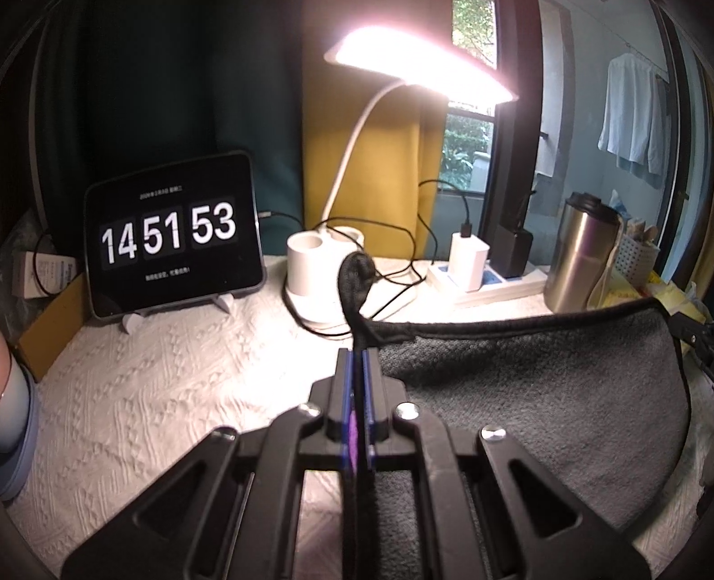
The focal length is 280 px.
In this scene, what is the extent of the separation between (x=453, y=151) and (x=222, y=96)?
204.4 cm

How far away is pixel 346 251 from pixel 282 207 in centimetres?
12.3

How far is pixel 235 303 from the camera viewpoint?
313 millimetres

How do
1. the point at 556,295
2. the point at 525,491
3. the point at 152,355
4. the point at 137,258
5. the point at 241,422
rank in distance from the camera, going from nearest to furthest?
the point at 525,491, the point at 241,422, the point at 152,355, the point at 137,258, the point at 556,295

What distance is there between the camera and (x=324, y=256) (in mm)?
298

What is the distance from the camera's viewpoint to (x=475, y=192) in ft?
6.574

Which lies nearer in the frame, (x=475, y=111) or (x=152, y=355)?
(x=152, y=355)

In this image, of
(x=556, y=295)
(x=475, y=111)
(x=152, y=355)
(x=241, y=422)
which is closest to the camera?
(x=241, y=422)

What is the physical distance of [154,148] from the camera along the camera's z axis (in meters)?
0.266

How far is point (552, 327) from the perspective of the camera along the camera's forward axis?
13.7cm

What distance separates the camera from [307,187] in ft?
1.069

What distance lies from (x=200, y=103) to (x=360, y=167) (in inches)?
9.01

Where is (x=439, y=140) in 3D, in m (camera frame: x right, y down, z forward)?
(0.102, -0.184, 0.293)

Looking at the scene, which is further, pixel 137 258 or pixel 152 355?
pixel 137 258

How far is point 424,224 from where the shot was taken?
0.357 metres

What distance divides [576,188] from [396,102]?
7.699 feet

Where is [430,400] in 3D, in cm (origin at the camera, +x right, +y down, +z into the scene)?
(3.3, 5.0, 11.5)

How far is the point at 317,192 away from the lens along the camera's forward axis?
1.067 ft

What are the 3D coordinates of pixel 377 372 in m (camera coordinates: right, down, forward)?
(0.007, 0.029, 0.094)

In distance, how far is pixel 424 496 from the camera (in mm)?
47

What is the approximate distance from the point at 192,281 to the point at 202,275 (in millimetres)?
15

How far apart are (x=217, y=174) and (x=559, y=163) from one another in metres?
2.328

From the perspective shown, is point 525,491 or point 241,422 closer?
point 525,491
